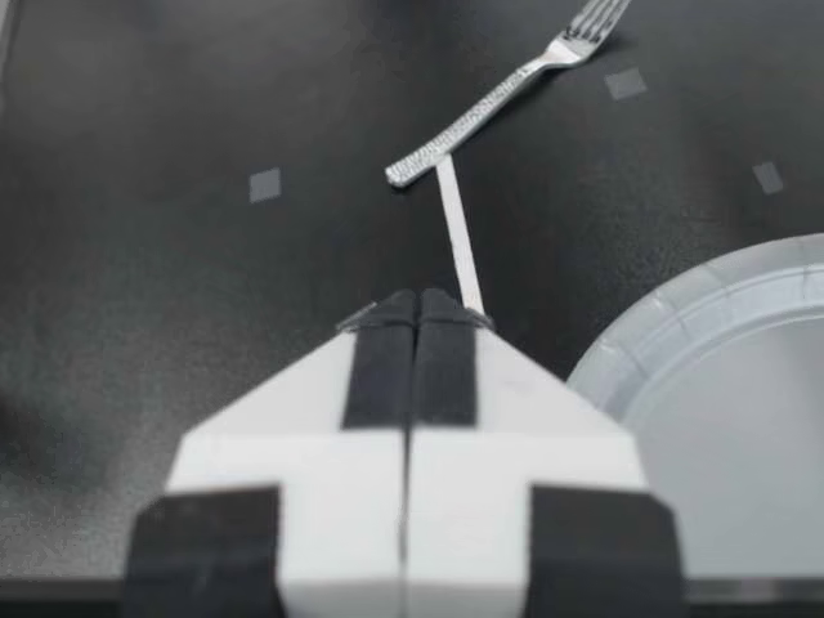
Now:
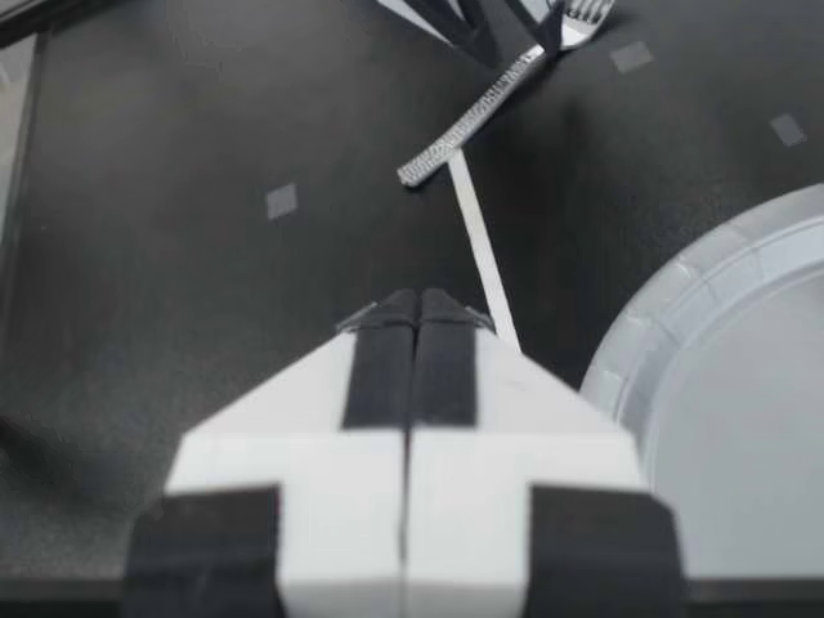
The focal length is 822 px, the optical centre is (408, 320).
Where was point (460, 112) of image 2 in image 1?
[452, 118]
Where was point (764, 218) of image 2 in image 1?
[739, 263]
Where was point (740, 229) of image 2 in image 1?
[716, 272]
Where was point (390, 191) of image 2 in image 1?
[377, 189]
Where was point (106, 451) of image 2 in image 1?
[68, 422]
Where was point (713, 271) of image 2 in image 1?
[687, 309]
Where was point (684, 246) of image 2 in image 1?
[660, 280]
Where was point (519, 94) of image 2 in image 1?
[513, 107]
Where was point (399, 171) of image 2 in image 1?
[388, 170]
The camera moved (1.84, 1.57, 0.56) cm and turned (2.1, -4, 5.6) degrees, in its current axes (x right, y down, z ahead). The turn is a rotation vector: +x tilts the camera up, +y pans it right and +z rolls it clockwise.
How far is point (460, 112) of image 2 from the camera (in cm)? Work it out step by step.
In image 1: (452, 118)
Lens distortion: small
With the camera's turn undone = (452, 118) rotated by (-2.1, 4, -5.6) degrees = (491, 143)
Shift in x = 491 - 460 = 31 px
Pixels from centre = 491 - 408 = 83 px
Depth = (focal length * move right - pixels from centre * move ahead) / shift = (822 * 1.84 - 83 * 0.56) / 31 = (1512.48 - 46.48) / 31 = 1466 / 31 = 47.3 cm
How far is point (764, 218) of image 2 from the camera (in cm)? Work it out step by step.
In image 1: (739, 263)
Lens distortion: small
With the camera's turn undone = (739, 263) rotated by (-2.1, 4, -5.6) degrees = (801, 256)
Shift in y = 256 - 218 = 38 px
Pixels from centre = 256 - 320 = -64 px
Depth = (focal length * move down - pixels from centre * move ahead) / shift = (822 * 1.57 - (-64) * 0.56) / 38 = (1290.54 - (-35.84)) / 38 = 1326.38 / 38 = 34.9 cm
